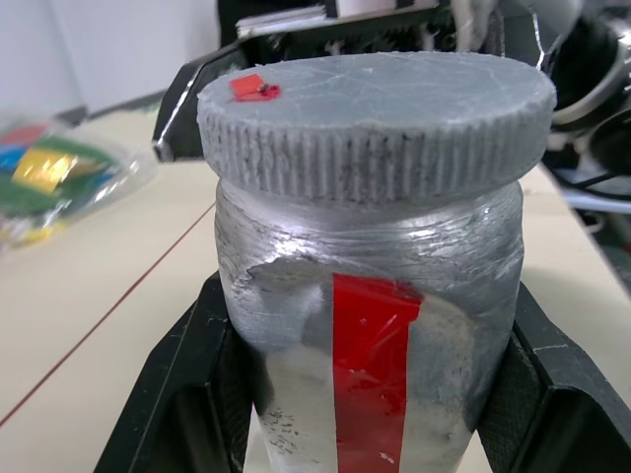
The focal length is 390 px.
[request] Could you figure out which of the red strip label near 370,366 and the spot at 28,211 is farther away?
A: the red strip label near 370,366
B: the spot at 28,211
[reply] B
[request] Could you figure out which of the spot at 43,131 and the spot at 258,325 is farther away?
A: the spot at 43,131
B: the spot at 258,325
[reply] A
[request] Could you figure out which of the spot at 451,288 and the spot at 618,158 is farther away?
A: the spot at 451,288
B: the spot at 618,158
[reply] B
[request] How far is the spot at 488,391 from where the picture was taken?
A: 5.0 inches
B: 2.6 inches
[reply] B
[request] I'd like the distance from the camera to the spot at 436,456.
A: 1.6 inches
B: 0.9 inches
C: 2.8 inches
D: 0.5 inches
[reply] C
[request] Could you work out the distance between the spot at 258,325 and the red strip label near 370,366 (inches)?
[reply] 0.7 inches
[request] How much distance lies between the spot at 618,158 and the spot at 436,456, point to point?
A: 21.7 inches
B: 10.4 inches
[reply] B
